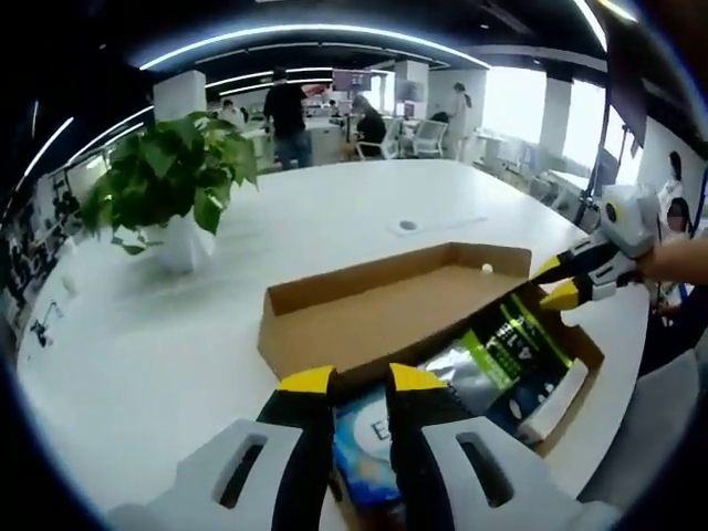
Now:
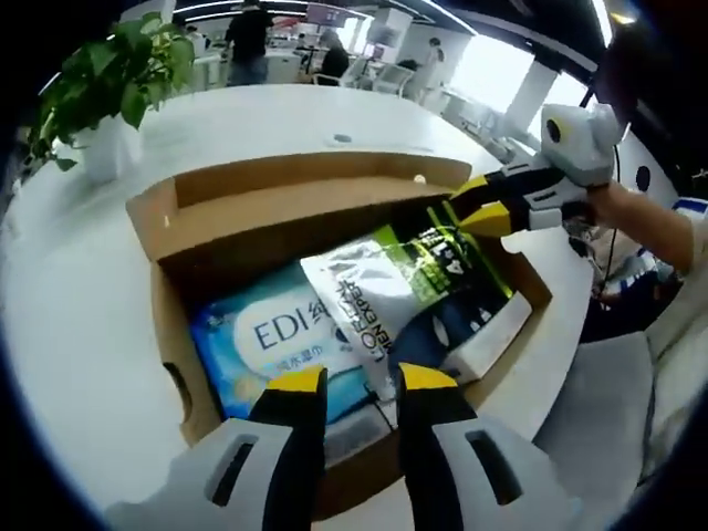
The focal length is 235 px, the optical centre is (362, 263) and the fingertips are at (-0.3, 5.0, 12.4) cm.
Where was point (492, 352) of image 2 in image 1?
[555, 415]
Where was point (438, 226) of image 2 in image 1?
[510, 320]
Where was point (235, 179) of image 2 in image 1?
[327, 289]
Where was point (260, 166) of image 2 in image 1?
[349, 276]
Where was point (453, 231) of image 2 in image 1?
[522, 321]
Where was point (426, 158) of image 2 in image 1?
[490, 247]
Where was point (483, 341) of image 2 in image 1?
[548, 408]
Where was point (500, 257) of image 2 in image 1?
[561, 333]
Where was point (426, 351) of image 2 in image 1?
[503, 424]
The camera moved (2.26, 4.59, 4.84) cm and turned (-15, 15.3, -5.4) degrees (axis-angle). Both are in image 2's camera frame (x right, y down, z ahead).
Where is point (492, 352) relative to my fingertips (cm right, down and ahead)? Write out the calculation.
Match in image 1: (555, 415)
Lens distortion: too large to triangulate
Depth by eye ≈ 15.0 cm
Right of the camera ≈ 10.0 cm
Down from the camera ≈ 6.8 cm
Offset = (right, down, depth) - fingertips = (10.0, 6.8, 15.0) - (-0.3, 5.0, 12.4) = (10.3, 1.8, 2.6) cm
Between the fingers? no
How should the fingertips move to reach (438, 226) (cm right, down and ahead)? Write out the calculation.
Match in image 1: (510, 320)
Lens distortion: too large to triangulate
Depth by eye ≈ 21.2 cm
Right of the camera ≈ 7.2 cm
Down from the camera ≈ -3.6 cm
Offset = (right, down, depth) - fingertips = (7.2, -3.6, 21.2) - (-0.3, 5.0, 12.4) = (7.5, -8.6, 8.8) cm
Between the fingers? no
